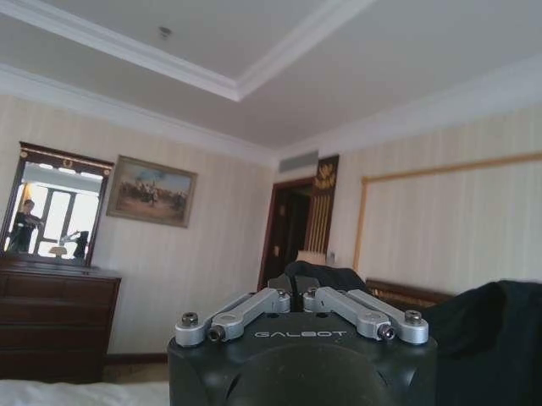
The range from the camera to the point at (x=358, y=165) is 2.90 m.
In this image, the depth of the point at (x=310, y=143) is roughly 3.57 m.
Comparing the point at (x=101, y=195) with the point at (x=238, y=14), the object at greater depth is the point at (x=101, y=195).
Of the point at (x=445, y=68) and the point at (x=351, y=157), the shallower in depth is the point at (x=445, y=68).
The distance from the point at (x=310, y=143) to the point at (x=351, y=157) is 0.70 m.
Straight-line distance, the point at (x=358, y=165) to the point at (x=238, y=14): 1.55 m.
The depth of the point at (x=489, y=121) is 1.99 m.
